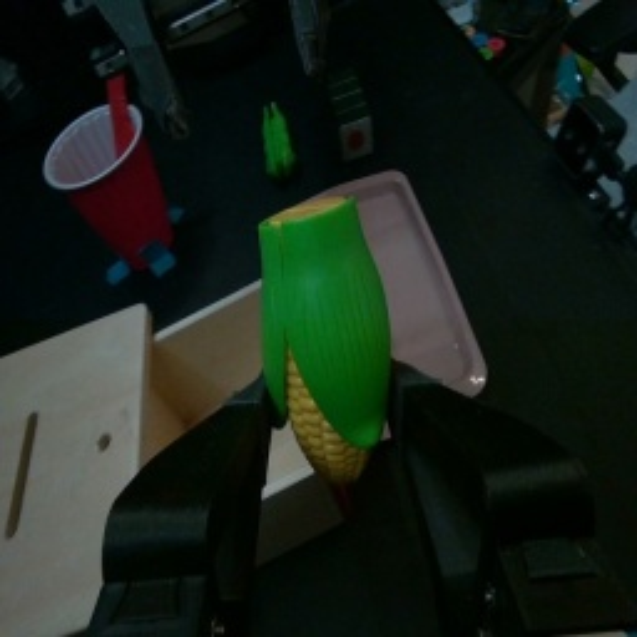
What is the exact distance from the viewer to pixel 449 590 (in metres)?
0.10

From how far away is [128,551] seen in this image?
0.07m

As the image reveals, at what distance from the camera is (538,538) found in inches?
2.83
